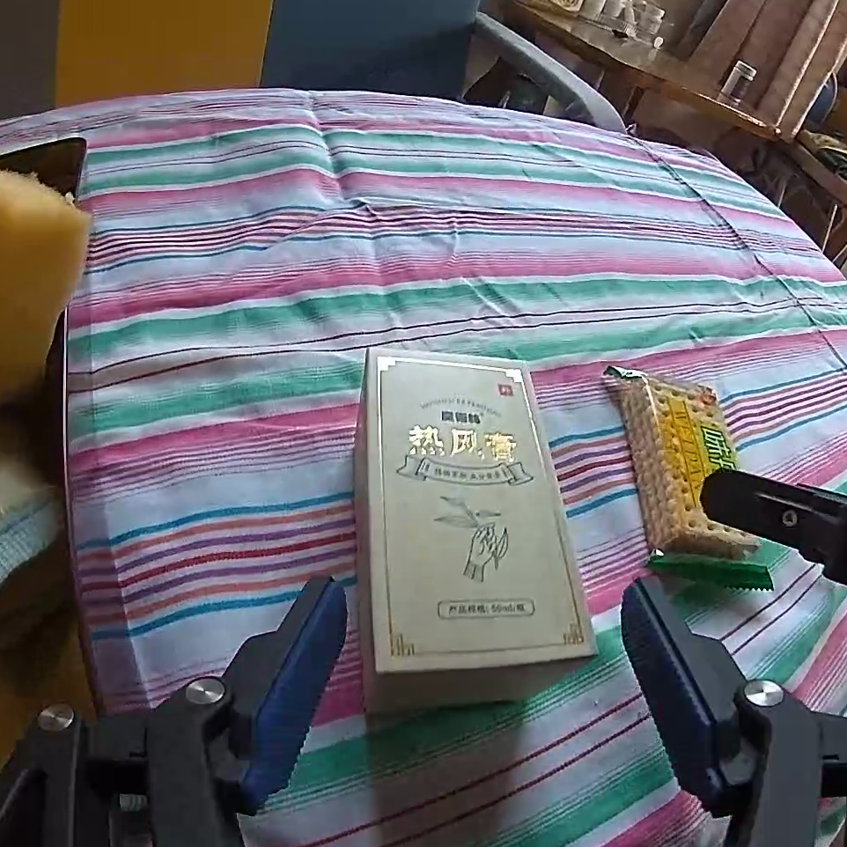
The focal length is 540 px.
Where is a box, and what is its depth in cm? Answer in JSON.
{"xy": [472, 605], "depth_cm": 11.7}
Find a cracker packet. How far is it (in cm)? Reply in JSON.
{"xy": [677, 430], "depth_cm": 22.2}
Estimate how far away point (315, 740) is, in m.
0.129
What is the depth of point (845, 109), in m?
1.419
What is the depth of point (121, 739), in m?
0.063
